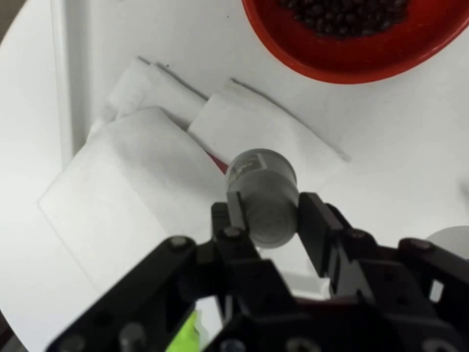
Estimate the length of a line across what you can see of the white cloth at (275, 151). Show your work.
Real span ≈ 13.6 cm
Edges: (206, 103), (322, 183)
Span in the image = √((322 - 206)² + (183 - 103)²) = 141 px
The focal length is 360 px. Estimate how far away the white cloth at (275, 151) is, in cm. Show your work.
Distance = focal length · real span / span in the image = 360 · 13.6 / 141 = 34.7 cm
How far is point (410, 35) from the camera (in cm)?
26.0
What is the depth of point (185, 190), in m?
0.295
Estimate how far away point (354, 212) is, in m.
0.370
